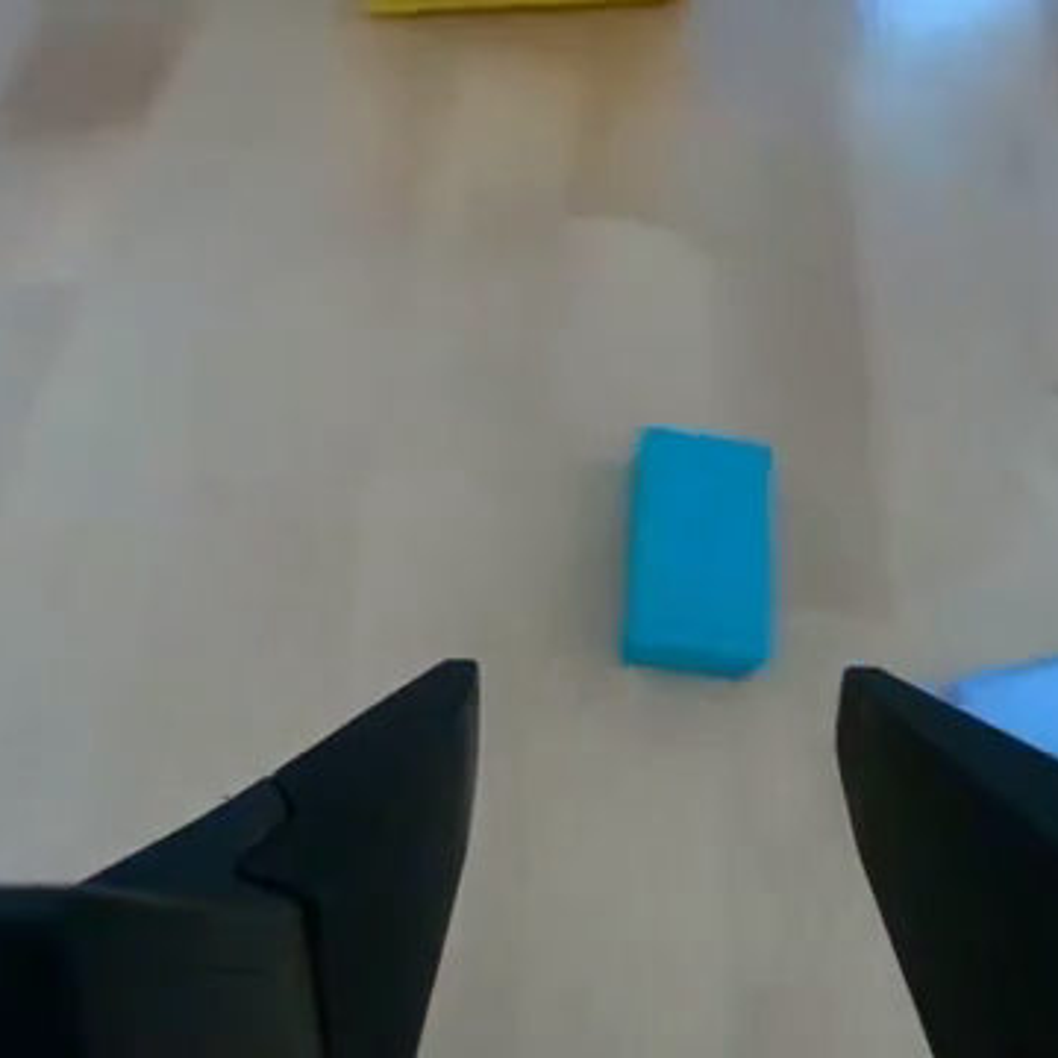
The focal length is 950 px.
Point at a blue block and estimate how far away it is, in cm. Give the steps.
Pixel: (697, 571)
Opposite edges: (630, 549), (771, 556)
Size in the image = √((771 - 630)² + (556 - 549)²) = 141 px
Actual size ≈ 3.6 cm
Distance from the camera = focal length · actual size / size in the image = 950 · 3.6 / 141 = 24.3 cm
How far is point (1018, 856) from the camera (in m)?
0.070
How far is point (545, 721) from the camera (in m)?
0.227
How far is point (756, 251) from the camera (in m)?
0.310
